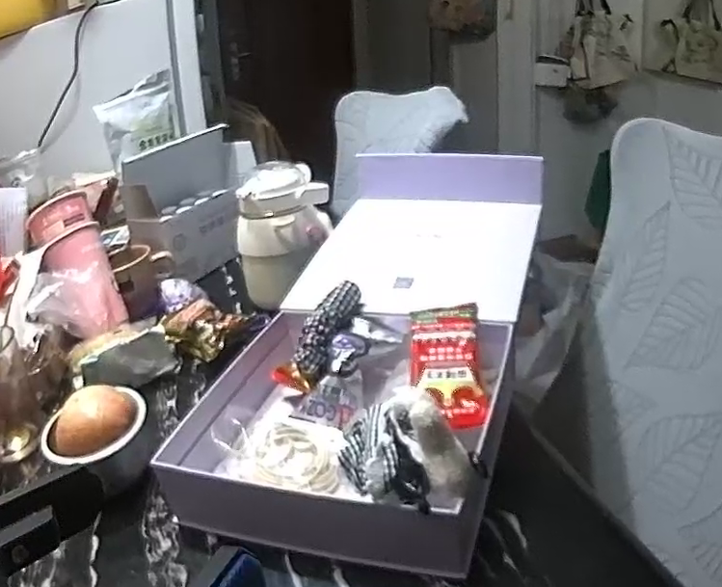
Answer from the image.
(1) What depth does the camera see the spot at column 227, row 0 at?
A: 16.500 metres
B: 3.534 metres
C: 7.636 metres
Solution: B
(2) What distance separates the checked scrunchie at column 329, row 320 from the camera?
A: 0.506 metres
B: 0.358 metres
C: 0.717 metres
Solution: A
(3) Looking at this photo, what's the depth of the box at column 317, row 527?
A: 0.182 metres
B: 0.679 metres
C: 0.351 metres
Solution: C
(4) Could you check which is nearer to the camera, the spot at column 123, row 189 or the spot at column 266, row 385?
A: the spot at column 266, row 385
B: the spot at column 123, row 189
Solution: A
